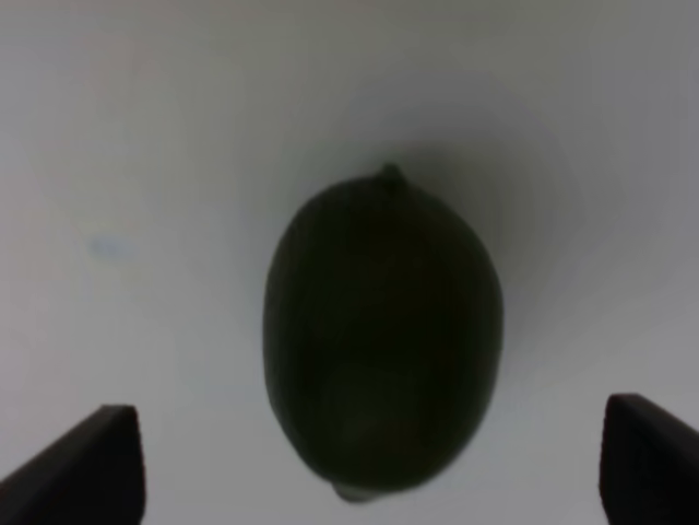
Sideways adjustment for the fruit @ (382,340)? A rough figure will do.
3 mm right.
The fruit @ (382,340) — how far ahead of the fingertips along the approach axis? A rough figure will do.
28 mm.
